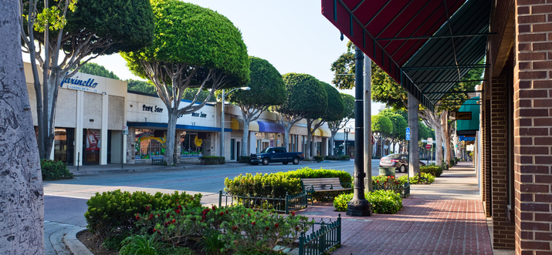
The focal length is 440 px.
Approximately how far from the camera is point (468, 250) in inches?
275

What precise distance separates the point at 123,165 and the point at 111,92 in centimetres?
539

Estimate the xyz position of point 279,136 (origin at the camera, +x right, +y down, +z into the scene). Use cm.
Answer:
(41, 124, 5878)

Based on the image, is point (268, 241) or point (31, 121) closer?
point (31, 121)

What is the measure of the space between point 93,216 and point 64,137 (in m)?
25.2

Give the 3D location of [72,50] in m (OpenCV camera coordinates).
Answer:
(-11.62, -4.40, 25.08)

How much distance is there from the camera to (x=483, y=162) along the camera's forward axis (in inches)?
436

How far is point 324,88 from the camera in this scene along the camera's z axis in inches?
2093

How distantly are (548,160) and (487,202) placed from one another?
24.8 feet

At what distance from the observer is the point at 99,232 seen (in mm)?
6855

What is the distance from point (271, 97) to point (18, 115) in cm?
3900

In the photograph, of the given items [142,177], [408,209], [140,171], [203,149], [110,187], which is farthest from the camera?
[203,149]

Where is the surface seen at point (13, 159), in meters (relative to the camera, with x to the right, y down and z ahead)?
(-2.04, 0.25, 3.41)

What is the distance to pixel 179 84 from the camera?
32.5 metres

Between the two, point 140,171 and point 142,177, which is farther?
point 140,171

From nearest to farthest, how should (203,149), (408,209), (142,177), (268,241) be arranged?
(268,241), (408,209), (142,177), (203,149)

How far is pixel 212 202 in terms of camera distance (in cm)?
1327

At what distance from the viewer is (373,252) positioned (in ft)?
22.5

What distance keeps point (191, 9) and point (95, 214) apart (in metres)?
25.4

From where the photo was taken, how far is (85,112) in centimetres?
3031

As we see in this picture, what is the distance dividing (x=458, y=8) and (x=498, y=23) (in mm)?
2455

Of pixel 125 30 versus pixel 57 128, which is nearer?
pixel 125 30

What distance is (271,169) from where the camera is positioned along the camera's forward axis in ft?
107
